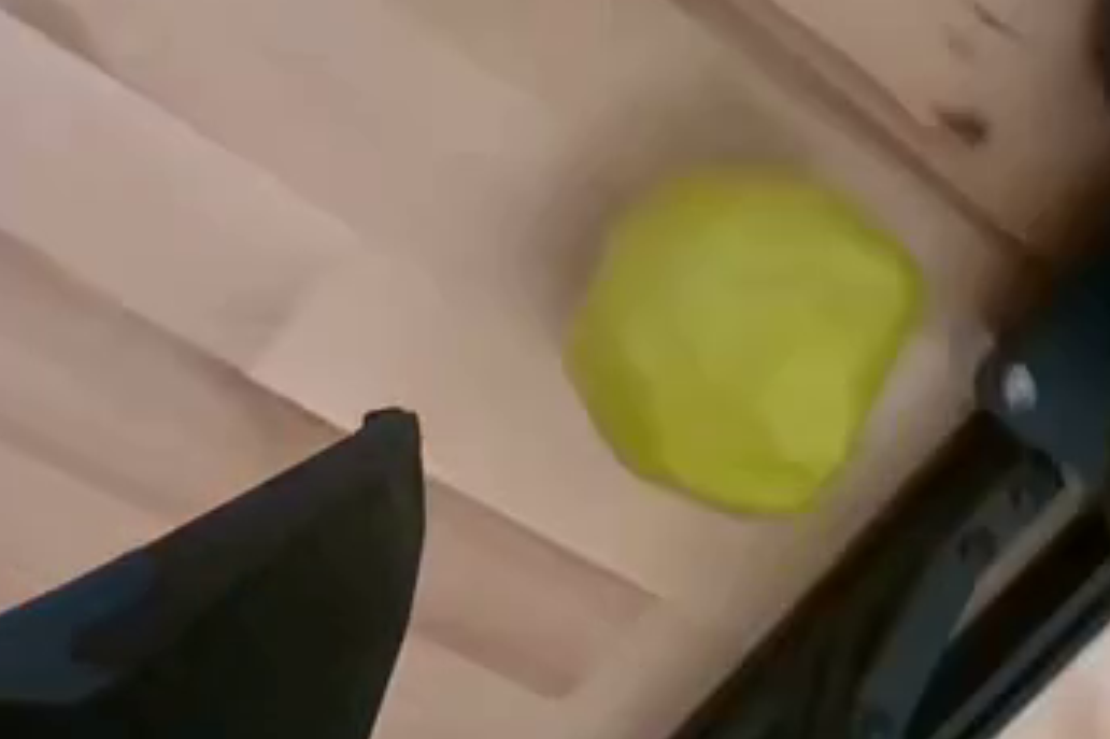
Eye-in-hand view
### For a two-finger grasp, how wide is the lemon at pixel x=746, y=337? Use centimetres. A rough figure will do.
6 centimetres

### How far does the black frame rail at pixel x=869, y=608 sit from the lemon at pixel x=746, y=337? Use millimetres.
Best guess: 120 millimetres.

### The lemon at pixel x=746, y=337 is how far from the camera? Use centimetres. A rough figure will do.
Around 20 centimetres.

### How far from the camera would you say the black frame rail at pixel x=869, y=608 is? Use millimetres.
286 millimetres.

